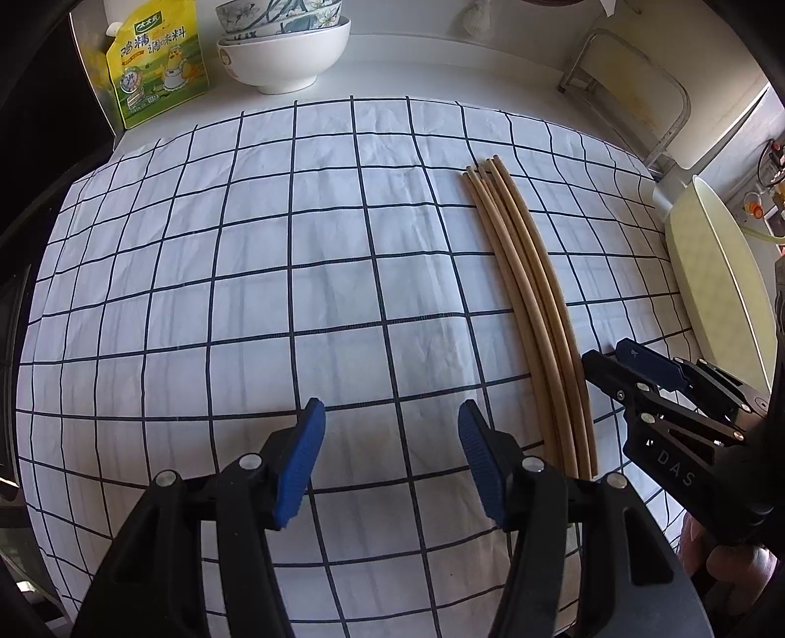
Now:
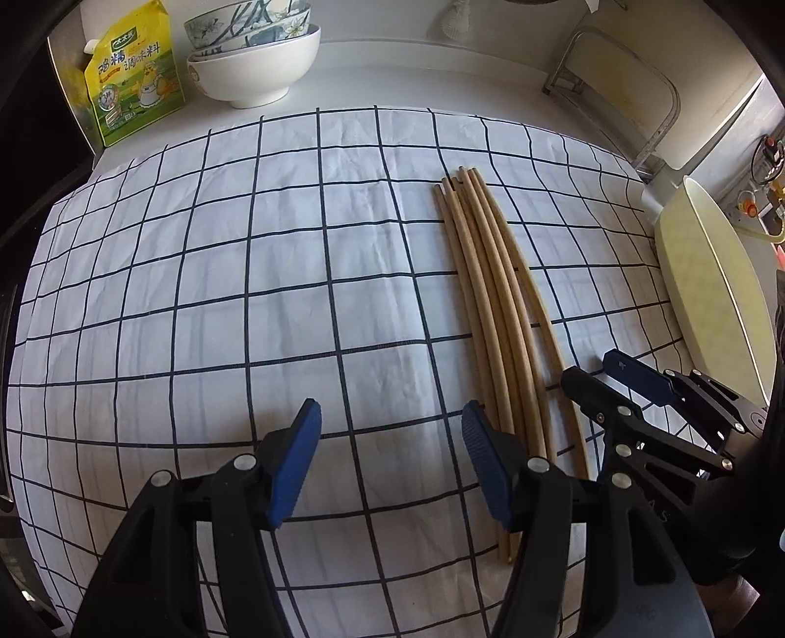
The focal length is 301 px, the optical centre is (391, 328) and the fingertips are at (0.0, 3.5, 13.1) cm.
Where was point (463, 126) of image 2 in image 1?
[489, 120]
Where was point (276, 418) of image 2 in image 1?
[321, 387]
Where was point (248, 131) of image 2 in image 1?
[281, 114]
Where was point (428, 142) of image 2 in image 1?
[457, 133]
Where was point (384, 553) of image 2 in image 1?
[425, 521]
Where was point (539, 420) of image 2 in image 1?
[577, 390]
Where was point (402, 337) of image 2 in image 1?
[444, 310]
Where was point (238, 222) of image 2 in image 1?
[277, 199]
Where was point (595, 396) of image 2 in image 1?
[616, 375]
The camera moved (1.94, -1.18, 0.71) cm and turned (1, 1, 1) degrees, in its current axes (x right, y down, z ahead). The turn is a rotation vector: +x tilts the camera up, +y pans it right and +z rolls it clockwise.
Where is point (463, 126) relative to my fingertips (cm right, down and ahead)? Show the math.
In image 1: (489, 120)
Lens distortion: too large to triangulate
Depth ≈ 20.8 cm
Right of the camera ≈ 6.1 cm
Down from the camera ≈ -17.1 cm
Offset = (right, down, depth) - fingertips = (6.1, -17.1, 20.8) - (0.0, 3.5, 13.1) = (6.1, -20.6, 7.7) cm
Between the fingers? no
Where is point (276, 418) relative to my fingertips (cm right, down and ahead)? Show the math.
In image 1: (321, 387)
Lens distortion: too large to triangulate
Depth ≈ 13.1 cm
Right of the camera ≈ -5.5 cm
Down from the camera ≈ 4.2 cm
Offset = (right, down, depth) - fingertips = (-5.5, 4.2, 13.1) - (0.0, 3.5, 13.1) = (-5.5, 0.7, 0.0) cm
Between the fingers? no
